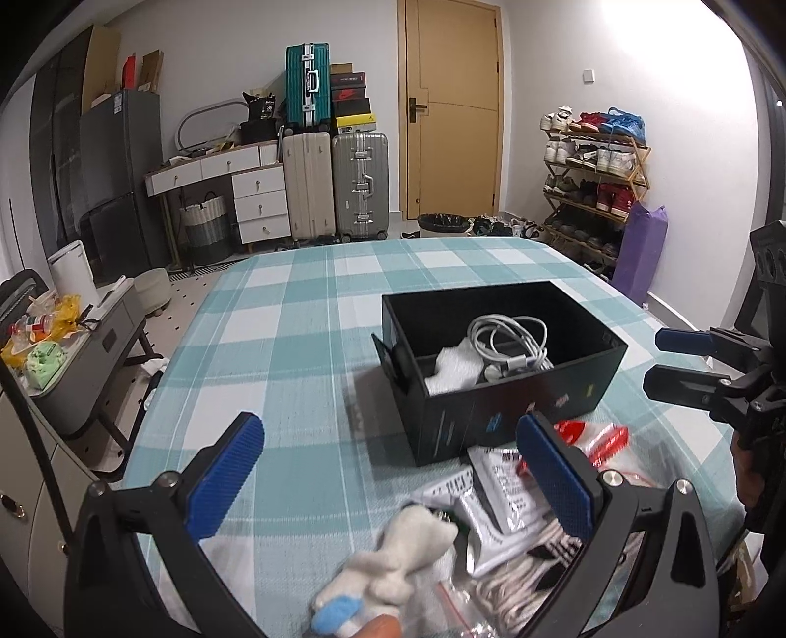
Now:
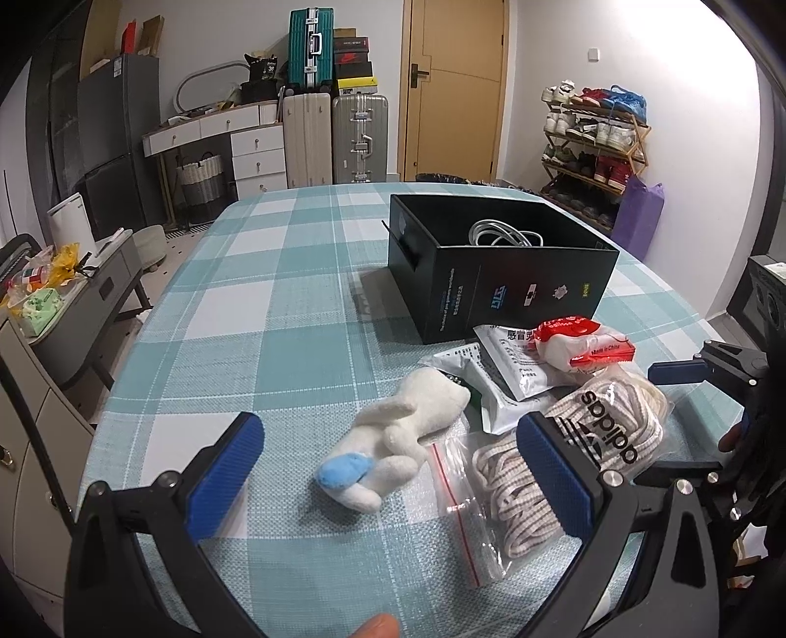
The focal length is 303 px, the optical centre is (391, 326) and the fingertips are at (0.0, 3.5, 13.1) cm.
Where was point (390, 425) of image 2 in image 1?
[376, 574]
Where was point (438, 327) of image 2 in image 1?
[431, 453]
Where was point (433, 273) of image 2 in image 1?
[423, 413]
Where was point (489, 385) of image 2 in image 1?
[475, 524]
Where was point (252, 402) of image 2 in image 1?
[253, 528]
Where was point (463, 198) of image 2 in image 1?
[459, 290]
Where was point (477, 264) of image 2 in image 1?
[470, 401]
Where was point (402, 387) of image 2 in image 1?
[390, 532]
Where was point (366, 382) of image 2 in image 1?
[359, 512]
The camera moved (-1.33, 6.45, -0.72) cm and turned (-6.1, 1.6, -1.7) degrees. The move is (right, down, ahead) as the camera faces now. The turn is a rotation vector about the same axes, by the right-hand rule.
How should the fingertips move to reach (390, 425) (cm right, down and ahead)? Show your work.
Same point in image 1: (376, 574)
Lens distortion: too large to triangulate
Depth by eye ≈ 12.9 cm
Right of the camera ≈ -0.1 cm
Down from the camera ≈ 4.4 cm
From the fingertips = (right, down, depth) - fingertips = (-0.1, 4.4, 12.9) - (0.0, 3.5, 13.1) = (-0.1, 0.9, -0.2) cm
Between the fingers? yes
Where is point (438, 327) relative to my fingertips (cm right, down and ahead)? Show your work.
Same point in image 1: (431, 453)
Lens distortion: too large to triangulate
Depth by eye ≈ 20.2 cm
Right of the camera = (x - centre x) · depth / focal length = (438 - 391) · 20.2 / 303 = 3.1 cm
Down from the camera = (y - centre y) · depth / focal length = (327 - 326) · 20.2 / 303 = 0.1 cm
From the fingertips = (right, down, depth) - fingertips = (3.1, 0.1, 20.2) - (0.0, 3.5, 13.1) = (3.1, -3.4, 7.1) cm
Between the fingers? no
